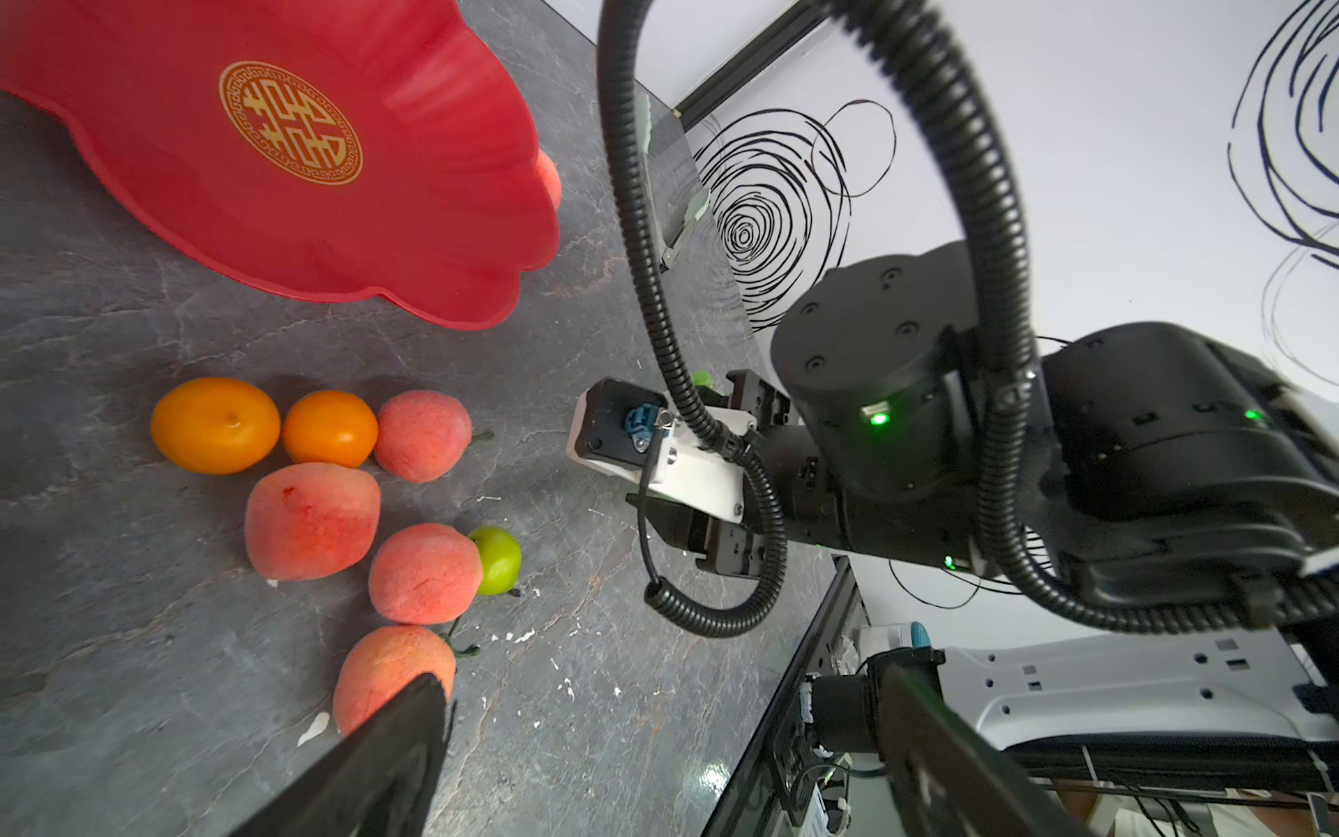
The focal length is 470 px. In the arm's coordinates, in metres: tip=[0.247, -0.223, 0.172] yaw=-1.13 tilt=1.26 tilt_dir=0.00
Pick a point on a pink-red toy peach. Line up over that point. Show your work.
Pink-red toy peach: pixel (425, 420)
Where the gripper would land: (325, 715)
Gap right in the picture ≈ -0.010 m, ignoring height (the point only appears right of the landing spot because of the viewpoint)
Gap up in the picture ≈ 0.106 m
Picture right, in the arm's axes = (cos(yaw), sin(yaw)) = (cos(-1.13), sin(-1.13)) = (0.427, -0.904)
Picture up, in the arm's axes = (-sin(yaw), cos(yaw)) = (0.904, 0.427)
Move = gap right × picture right + gap up × picture up = -0.010 × (0.427, -0.904) + 0.106 × (0.904, 0.427) = (0.092, 0.054) m
New position = tip + move = (0.247, -0.223) + (0.092, 0.054) = (0.339, -0.169) m
Distance to move = √(0.092² + 0.054²) = 0.107 m
Lined up before the move (within 0.02 m)? 0.107 ≥ 0.02, so no
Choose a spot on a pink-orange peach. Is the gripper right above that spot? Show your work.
Pink-orange peach: pixel (314, 507)
Where the gripper would land: (325, 715)
Gap right in the picture ≈ -0.038 m
Gap up in the picture ≈ 0.058 m
Picture right, in the arm's axes = (cos(yaw), sin(yaw)) = (cos(-1.13), sin(-1.13)) = (0.427, -0.904)
Picture up, in the arm's axes = (-sin(yaw), cos(yaw)) = (0.904, 0.427)
Move = gap right × picture right + gap up × picture up = -0.038 × (0.427, -0.904) + 0.058 × (0.904, 0.427) = (0.036, 0.059) m
New position = tip + move = (0.247, -0.223) + (0.036, 0.059) = (0.283, -0.164) m
Distance to move = √(0.036² + 0.059²) = 0.069 m
Lined up (within 0.02 m)? 0.069 ≥ 0.02, so no
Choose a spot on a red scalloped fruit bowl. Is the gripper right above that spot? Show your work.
Red scalloped fruit bowl: pixel (314, 137)
Where the gripper would land: (325, 715)
Gap right in the picture ≈ -0.092 m
Gap up in the picture ≈ 0.240 m
Picture right, in the arm's axes = (cos(yaw), sin(yaw)) = (cos(-1.13), sin(-1.13)) = (0.427, -0.904)
Picture up, in the arm's axes = (-sin(yaw), cos(yaw)) = (0.904, 0.427)
Move = gap right × picture right + gap up × picture up = -0.092 × (0.427, -0.904) + 0.240 × (0.904, 0.427) = (0.178, 0.186) m
New position = tip + move = (0.247, -0.223) + (0.178, 0.186) = (0.425, -0.037) m
Distance to move = √(0.178² + 0.186²) = 0.257 m
Lined up (within 0.02 m)? 0.257 ≥ 0.02, so no
